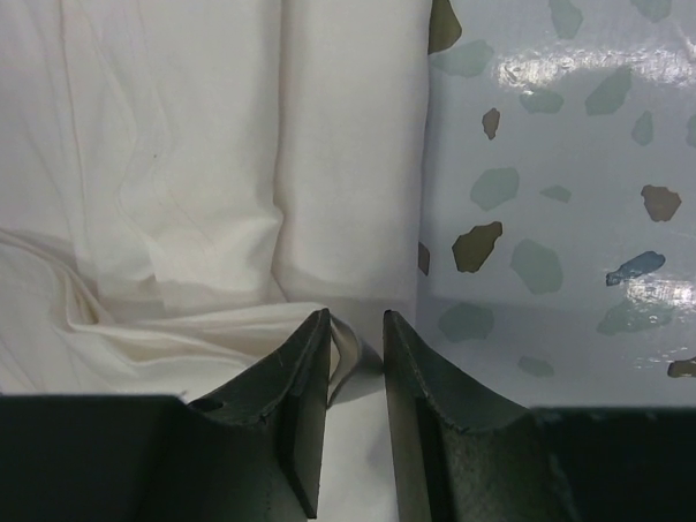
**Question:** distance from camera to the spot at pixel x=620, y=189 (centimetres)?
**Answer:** 12.6

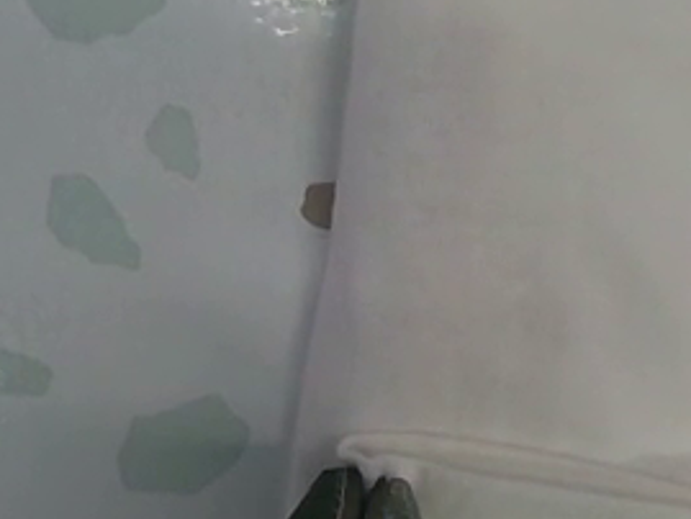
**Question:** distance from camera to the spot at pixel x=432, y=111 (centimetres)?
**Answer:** 14.4

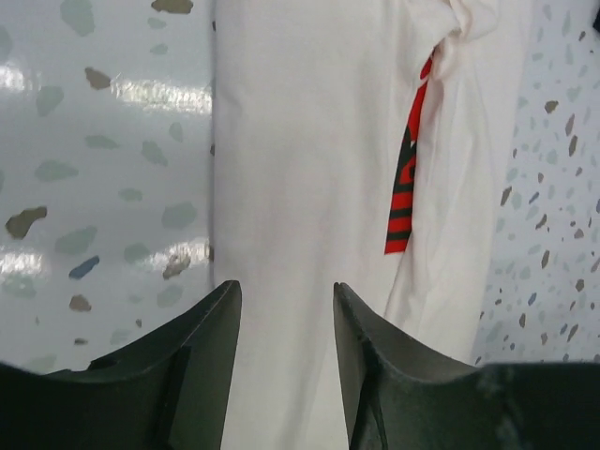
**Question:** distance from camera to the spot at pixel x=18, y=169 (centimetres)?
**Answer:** 16.4

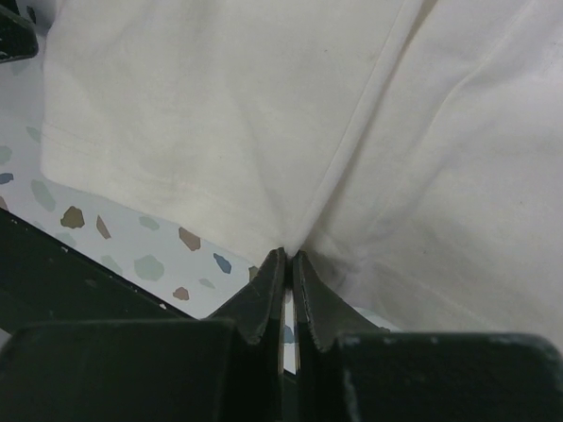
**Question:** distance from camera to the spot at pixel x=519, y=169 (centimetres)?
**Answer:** 11.3

